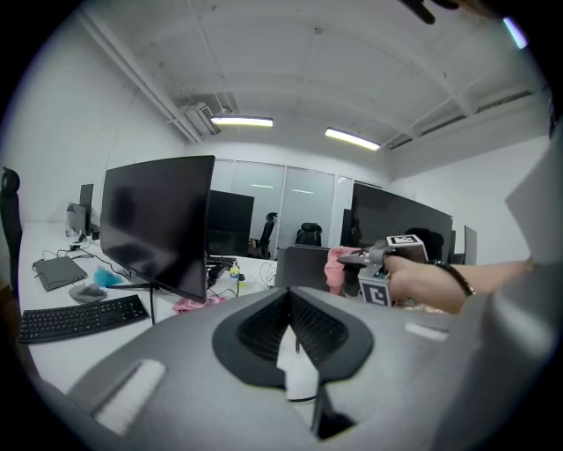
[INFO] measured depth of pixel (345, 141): 2.90m.
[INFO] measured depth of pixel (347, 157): 2.92m.
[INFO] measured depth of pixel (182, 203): 0.27m.
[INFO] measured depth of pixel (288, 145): 2.81m.
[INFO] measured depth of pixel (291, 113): 2.58m.
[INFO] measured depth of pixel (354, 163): 2.94m.
